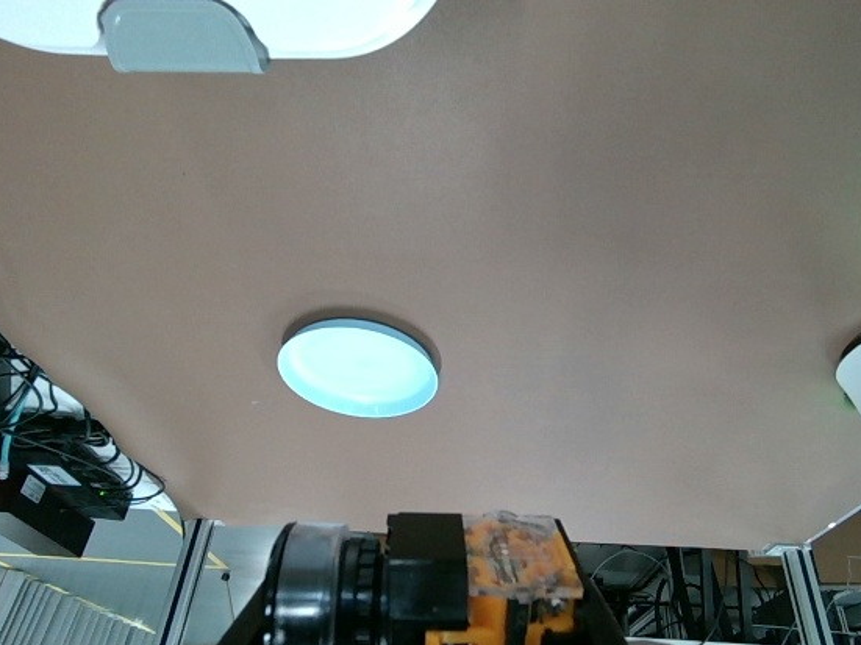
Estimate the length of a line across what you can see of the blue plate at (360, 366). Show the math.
Physical span ≈ 18.3 cm
Edges: (277, 357), (438, 378)
Apparent span = √((438 − 277)² + (378 − 357)²) = 162 px
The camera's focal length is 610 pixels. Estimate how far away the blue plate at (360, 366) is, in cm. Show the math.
Distance = focal length × physical span ÷ apparent span = 610 × 18.3 ÷ 162 = 68.9 cm
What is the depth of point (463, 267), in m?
0.565
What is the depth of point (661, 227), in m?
0.514
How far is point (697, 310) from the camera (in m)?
0.596
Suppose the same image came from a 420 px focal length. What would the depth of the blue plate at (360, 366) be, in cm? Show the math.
Distance = focal length × physical span ÷ apparent span = 420 × 18.3 ÷ 162 = 47.4 cm
